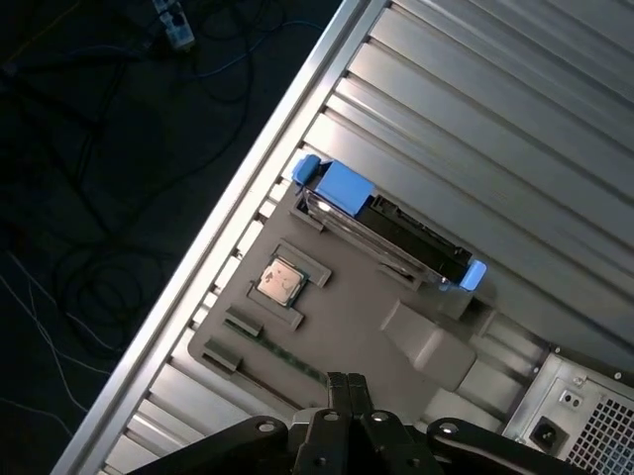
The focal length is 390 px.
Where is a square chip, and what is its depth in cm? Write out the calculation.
Pixel: (280, 282)
Endpoints: (263, 270), (298, 292)
Size in pixels = √((298 - 263)² + (292 - 270)²) = 41 px
True size ≈ 3.6 cm
Depth = focal length × true size / size in pixels = 390 × 3.6 / 41 = 34.2 cm
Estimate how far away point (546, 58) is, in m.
0.369
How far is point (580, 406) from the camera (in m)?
0.315
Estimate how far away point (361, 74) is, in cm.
36.9
